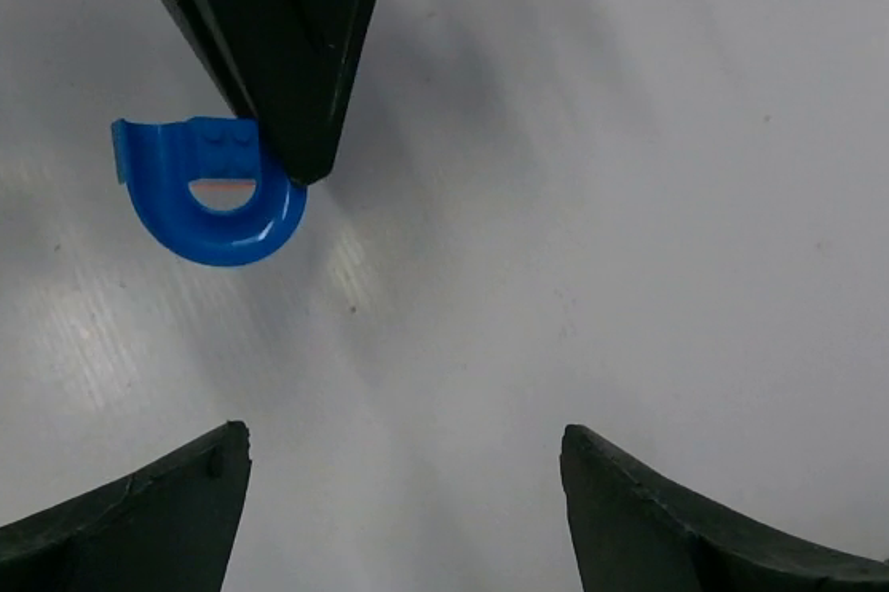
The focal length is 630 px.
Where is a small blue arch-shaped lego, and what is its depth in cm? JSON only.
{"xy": [161, 157], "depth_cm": 16.3}
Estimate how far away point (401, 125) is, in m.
0.327
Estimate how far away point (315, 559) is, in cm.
31.0
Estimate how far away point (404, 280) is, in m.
0.324
